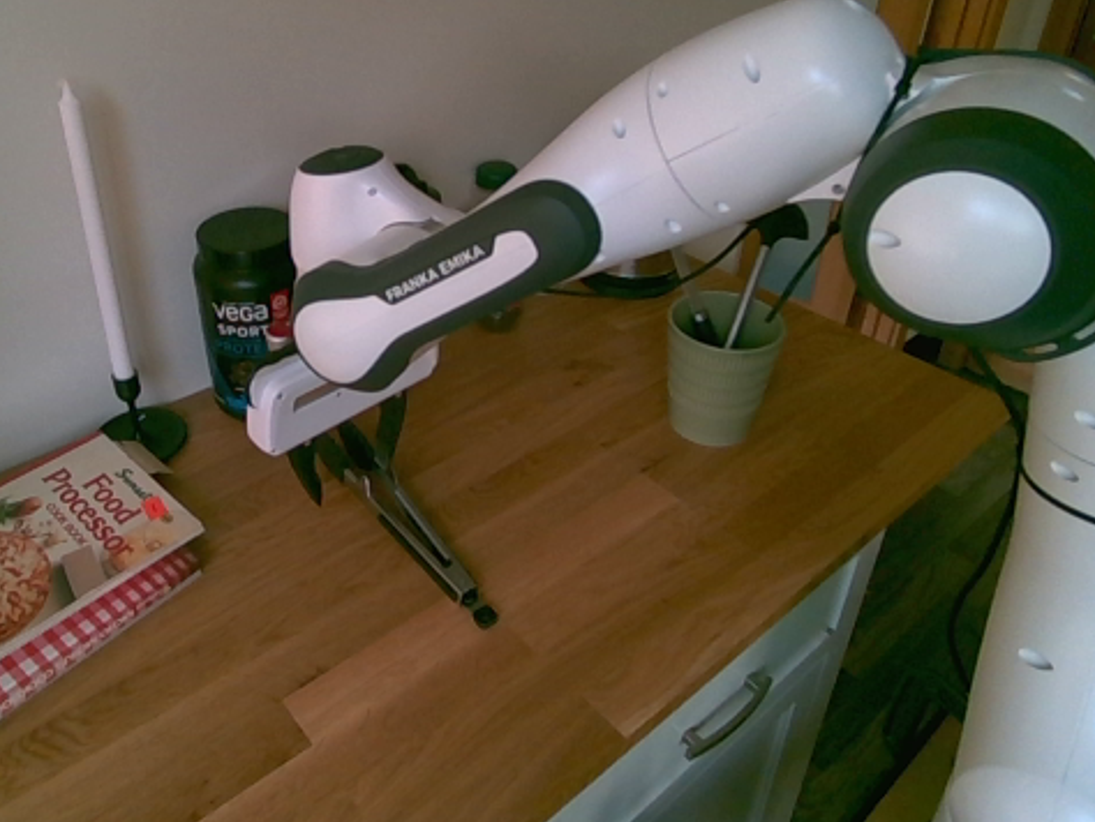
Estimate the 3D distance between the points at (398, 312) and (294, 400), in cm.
22.1
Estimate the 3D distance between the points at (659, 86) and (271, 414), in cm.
43.2
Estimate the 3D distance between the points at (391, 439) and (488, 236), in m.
0.413
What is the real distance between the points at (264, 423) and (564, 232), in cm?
36.6
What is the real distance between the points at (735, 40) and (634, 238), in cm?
12.3
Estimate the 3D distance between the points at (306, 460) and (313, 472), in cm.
1.9
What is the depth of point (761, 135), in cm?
47.6
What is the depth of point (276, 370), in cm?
78.7
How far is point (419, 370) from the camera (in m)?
0.894
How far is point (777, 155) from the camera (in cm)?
47.9
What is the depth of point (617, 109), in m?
0.535
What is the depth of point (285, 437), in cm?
80.7
